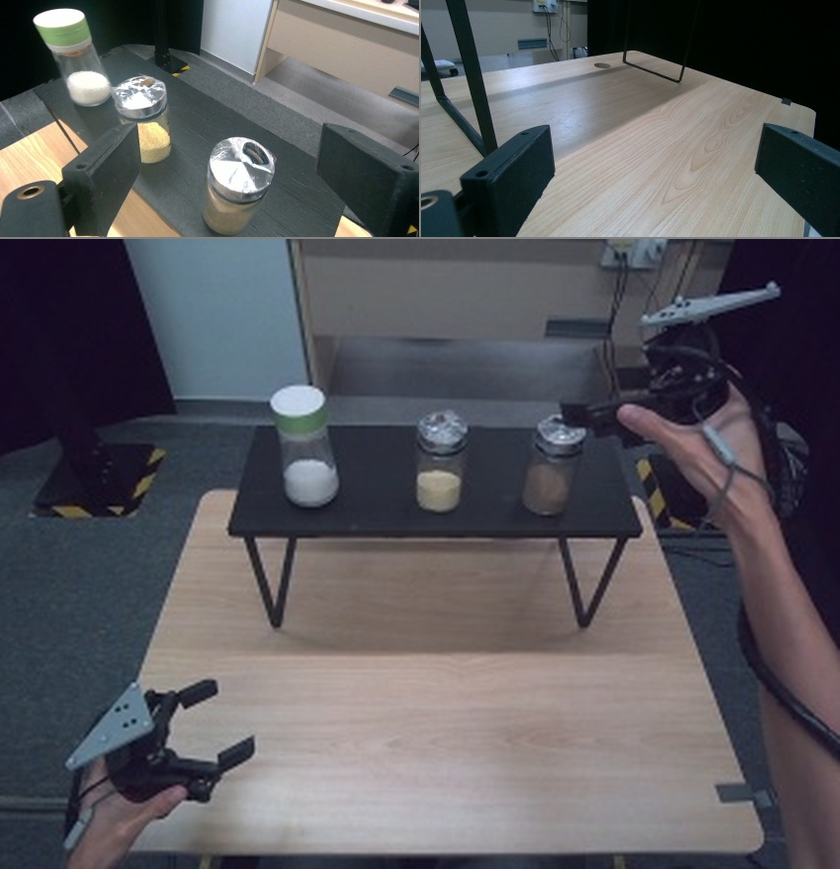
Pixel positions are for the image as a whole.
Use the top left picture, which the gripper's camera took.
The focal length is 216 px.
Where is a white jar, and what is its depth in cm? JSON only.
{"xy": [74, 59], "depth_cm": 32.5}
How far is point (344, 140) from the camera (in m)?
0.082
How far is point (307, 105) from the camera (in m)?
1.884
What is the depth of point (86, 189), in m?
0.063
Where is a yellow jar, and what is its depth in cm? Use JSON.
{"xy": [144, 120], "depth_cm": 25.4}
